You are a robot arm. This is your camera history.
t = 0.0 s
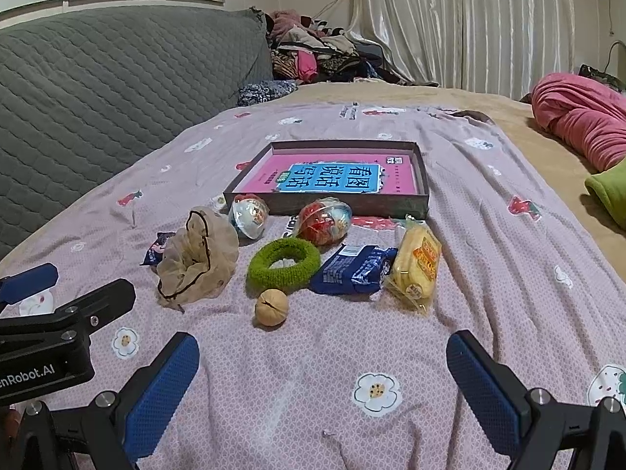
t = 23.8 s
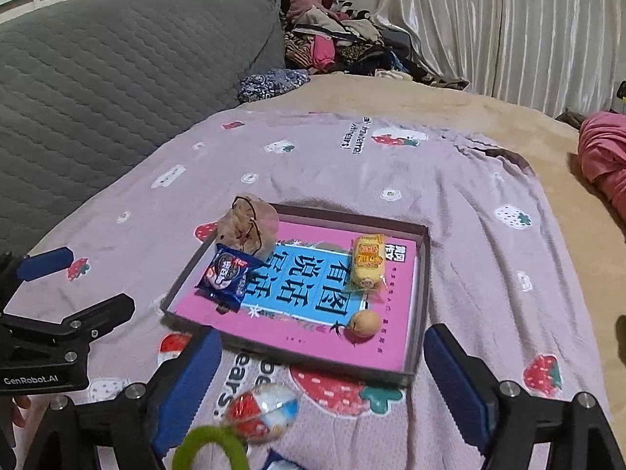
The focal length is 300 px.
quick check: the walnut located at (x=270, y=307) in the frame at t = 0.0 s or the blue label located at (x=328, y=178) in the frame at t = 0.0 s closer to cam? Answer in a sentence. The walnut is closer.
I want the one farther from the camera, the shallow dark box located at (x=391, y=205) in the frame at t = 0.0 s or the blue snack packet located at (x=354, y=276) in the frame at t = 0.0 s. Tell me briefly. Probably the shallow dark box.
